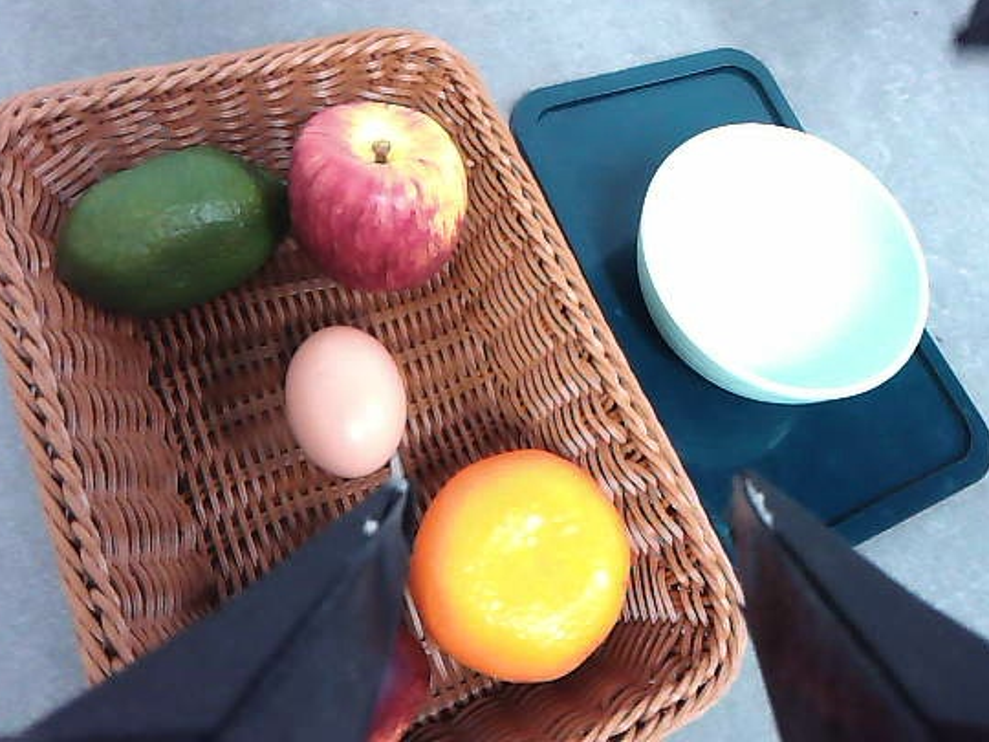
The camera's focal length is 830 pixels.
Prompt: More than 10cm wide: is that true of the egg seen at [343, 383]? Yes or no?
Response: No.

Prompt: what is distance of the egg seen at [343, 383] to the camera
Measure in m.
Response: 0.308m.

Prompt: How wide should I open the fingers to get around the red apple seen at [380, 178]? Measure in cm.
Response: 6.7cm.

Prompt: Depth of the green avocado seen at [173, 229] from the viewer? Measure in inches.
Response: 11.9in.

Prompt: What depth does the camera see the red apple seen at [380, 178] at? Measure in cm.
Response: 31.2cm.

